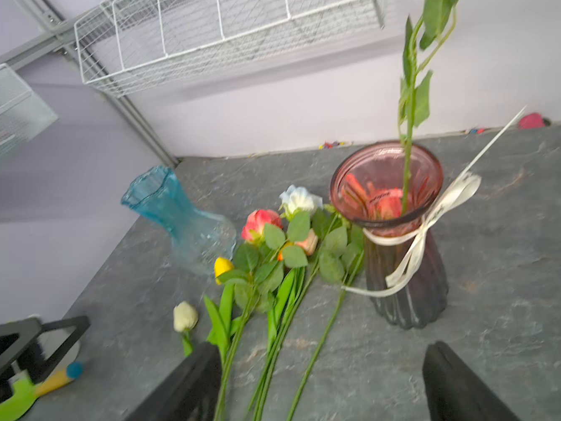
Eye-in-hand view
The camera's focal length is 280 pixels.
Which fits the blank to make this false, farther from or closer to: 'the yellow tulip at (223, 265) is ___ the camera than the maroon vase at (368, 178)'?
closer to
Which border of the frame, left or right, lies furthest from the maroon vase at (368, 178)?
left
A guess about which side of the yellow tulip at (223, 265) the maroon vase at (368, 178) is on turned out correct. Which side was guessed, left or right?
right
